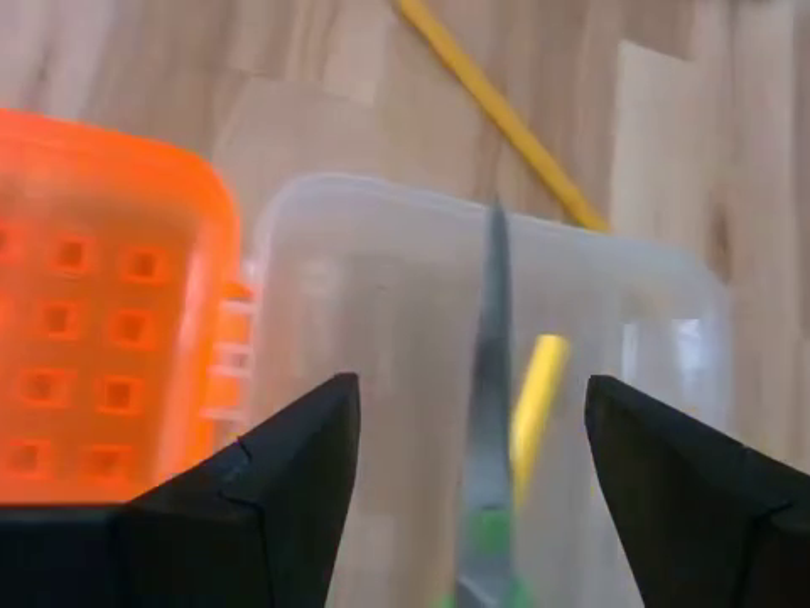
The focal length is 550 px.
Input: what's the side-to-side gap from the fingers to the bright orange lid @ (49, 304)
Output: Left 4.1in
Input: How far does the hand have to reach forward to get level with the bright orange lid @ (49, 304)?
Output: About 1.2in
